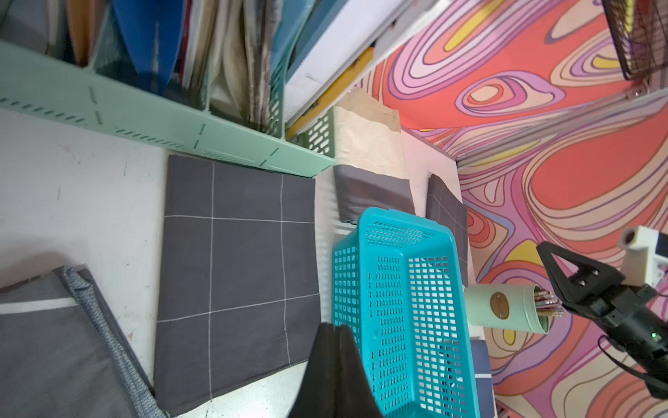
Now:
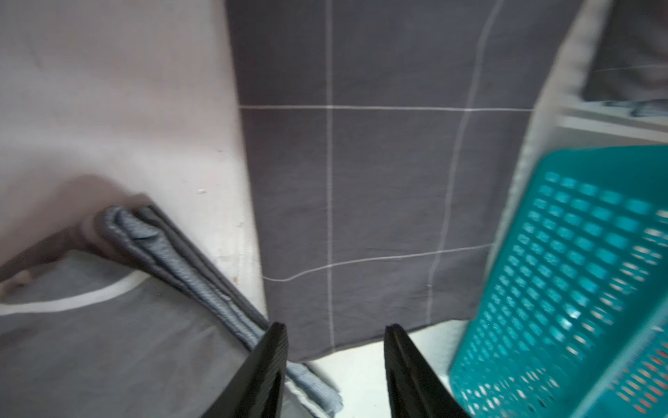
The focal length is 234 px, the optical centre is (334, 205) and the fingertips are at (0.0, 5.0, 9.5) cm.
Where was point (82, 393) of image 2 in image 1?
out of view
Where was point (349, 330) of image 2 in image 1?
[225, 373]
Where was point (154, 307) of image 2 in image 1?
[76, 325]
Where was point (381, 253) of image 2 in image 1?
[246, 302]
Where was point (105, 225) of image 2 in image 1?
[62, 272]
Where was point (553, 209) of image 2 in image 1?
[344, 266]
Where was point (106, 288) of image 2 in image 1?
[58, 300]
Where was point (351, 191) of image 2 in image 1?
[224, 260]
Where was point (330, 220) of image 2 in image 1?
[211, 278]
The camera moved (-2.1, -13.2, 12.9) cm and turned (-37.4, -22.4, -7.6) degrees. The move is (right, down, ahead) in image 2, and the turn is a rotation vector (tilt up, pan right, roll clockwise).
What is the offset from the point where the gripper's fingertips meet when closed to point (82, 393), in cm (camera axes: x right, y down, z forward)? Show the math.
Match in image 1: out of view, so can't triangulate
Depth by eye ≈ 13.5 cm
Right of the camera ≈ -14.6 cm
Down from the camera ≈ 10.1 cm
Offset = (right, down, depth) - fingertips = (-14.6, 10.1, 13.5) - (0.0, 5.0, 9.5) = (-14.6, 5.1, 4.0) cm
Between the fingers? no
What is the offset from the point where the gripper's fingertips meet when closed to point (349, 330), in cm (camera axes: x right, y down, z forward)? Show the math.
Match in image 1: (225, 373)
Lens distortion: small
Without the rotation = (225, 373) rotated by (37.4, 22.4, 7.6) degrees = (328, 185)
Parallax in y = 185 - 330 = -145 px
Pixels from centre = 185 - 205 = -20 px
Depth = (focal length × move down - pixels from centre × move ahead) / parallax = (234 × (-13.2) - (-20) × 12.9) / (-145) = (-3088.8 - (-258)) / (-145) = -2830.8 / (-145) = 19.5 cm
Right of the camera ≈ 1.3 cm
Down from the camera ≈ 9.7 cm
Offset = (right, down, depth) - fingertips = (1.3, 9.7, 19.5) - (0.0, 5.0, 9.5) = (1.3, 4.7, 10.0) cm
Between the fingers? no
